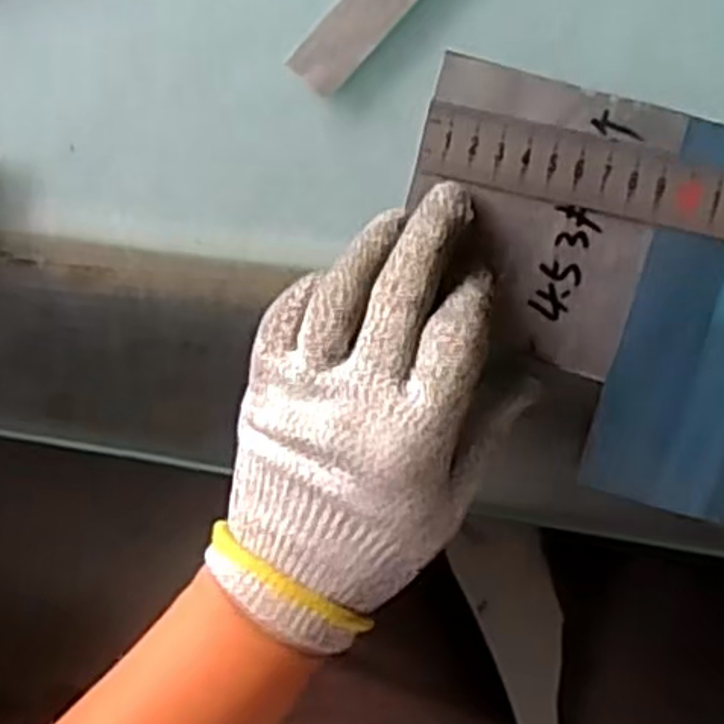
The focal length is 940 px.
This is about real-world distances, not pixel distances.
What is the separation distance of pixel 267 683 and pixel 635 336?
0.608 feet

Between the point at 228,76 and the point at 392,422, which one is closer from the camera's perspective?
the point at 392,422

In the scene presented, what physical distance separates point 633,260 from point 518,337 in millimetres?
52

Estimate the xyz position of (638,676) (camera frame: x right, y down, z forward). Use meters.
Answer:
(0.159, 0.180, 0.569)

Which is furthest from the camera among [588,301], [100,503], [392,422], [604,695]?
[100,503]

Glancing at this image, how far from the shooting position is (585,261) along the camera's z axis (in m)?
0.358

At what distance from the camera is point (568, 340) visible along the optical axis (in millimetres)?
364

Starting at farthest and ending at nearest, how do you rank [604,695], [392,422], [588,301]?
[604,695], [588,301], [392,422]

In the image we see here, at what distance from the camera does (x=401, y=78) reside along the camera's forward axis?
35.2 centimetres

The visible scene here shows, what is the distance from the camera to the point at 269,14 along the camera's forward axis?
0.355 metres

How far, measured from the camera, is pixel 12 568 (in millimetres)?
1306

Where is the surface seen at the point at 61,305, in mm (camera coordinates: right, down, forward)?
(-124, -24, 385)

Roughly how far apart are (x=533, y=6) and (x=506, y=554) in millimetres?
1017

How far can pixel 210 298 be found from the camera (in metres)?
0.379

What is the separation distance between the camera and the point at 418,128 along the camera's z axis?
353mm

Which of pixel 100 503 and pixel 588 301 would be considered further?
pixel 100 503

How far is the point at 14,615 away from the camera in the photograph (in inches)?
51.53

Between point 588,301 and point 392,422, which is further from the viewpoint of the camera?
point 588,301

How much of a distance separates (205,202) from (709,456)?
21.9 centimetres

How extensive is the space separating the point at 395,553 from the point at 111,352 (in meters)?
0.143

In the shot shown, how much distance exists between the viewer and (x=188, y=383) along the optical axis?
0.386 metres

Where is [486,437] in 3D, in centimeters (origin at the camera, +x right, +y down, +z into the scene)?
(4.6, 2.7, 35.3)

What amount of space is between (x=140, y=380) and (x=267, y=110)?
122mm
